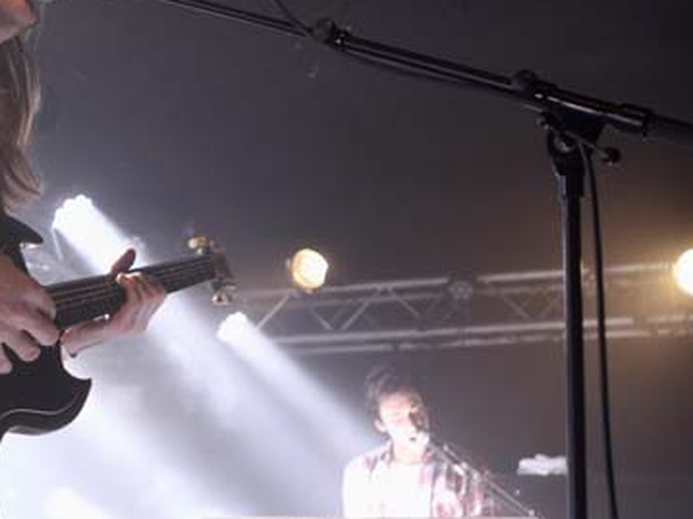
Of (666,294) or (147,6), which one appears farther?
(666,294)

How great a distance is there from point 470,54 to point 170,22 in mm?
1943

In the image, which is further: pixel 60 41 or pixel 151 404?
pixel 151 404

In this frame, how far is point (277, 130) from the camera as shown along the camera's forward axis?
826 centimetres

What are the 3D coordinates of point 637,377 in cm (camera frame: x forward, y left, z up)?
(843, -213, -86)

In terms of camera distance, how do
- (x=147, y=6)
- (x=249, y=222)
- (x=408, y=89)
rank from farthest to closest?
(x=249, y=222)
(x=408, y=89)
(x=147, y=6)

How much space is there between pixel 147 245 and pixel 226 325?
1.09 m

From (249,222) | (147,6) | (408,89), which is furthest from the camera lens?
(249,222)

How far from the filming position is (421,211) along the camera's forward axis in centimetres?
902

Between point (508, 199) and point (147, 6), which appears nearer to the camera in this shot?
point (147, 6)

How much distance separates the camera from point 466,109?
797cm

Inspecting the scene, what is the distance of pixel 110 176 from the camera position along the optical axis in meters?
8.86

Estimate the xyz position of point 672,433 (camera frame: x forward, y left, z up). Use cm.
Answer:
(830, -234, -125)

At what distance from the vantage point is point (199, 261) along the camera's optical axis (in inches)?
116

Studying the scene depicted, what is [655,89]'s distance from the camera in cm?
774

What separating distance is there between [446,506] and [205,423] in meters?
3.53

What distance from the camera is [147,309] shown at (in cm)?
235

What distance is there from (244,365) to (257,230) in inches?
44.8

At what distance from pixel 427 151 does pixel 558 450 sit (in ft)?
8.08

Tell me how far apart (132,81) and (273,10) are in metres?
1.40

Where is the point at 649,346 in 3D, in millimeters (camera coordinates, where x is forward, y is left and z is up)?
(8481, -2227, -638)

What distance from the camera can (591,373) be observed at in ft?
26.8

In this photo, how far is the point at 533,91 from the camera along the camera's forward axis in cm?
204
